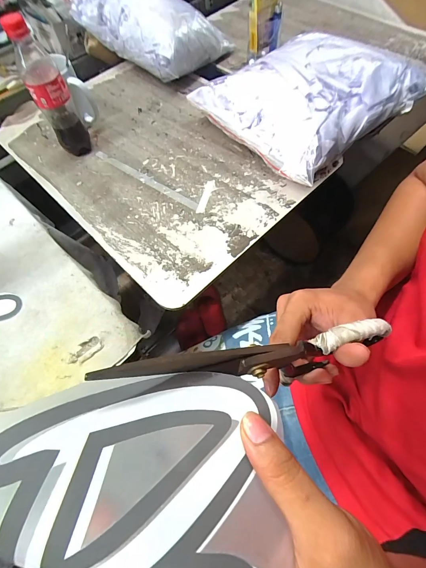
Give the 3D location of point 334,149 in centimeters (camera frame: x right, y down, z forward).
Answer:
(19.1, -21.2, 46.4)

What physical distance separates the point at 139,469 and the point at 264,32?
2.533 feet

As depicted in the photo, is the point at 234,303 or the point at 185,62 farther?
the point at 234,303

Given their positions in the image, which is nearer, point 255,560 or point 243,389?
point 255,560

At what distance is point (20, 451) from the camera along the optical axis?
0.115 metres

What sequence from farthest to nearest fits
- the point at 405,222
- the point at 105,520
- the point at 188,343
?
the point at 188,343 > the point at 405,222 > the point at 105,520

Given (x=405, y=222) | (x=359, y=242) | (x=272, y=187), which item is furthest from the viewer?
(x=359, y=242)

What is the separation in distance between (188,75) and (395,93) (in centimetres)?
41.2

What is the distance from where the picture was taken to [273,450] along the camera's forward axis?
0.145m

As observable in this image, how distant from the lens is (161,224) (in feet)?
1.511

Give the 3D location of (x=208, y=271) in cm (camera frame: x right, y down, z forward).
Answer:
(-0.6, -1.8, 41.7)

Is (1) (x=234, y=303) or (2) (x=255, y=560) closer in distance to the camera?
(2) (x=255, y=560)

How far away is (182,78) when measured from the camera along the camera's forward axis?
631 millimetres

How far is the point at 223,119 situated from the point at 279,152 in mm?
121

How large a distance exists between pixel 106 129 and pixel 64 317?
39.0 centimetres

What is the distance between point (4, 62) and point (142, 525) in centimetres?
88.2

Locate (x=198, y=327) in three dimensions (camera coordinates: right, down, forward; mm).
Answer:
(-55, 172, 1146)

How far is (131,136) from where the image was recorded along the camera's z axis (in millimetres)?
564

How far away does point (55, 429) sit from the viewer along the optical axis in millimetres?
124

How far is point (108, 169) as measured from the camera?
525mm

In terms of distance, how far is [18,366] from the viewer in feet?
1.201

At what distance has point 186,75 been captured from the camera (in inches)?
25.17

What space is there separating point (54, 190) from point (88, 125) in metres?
0.167
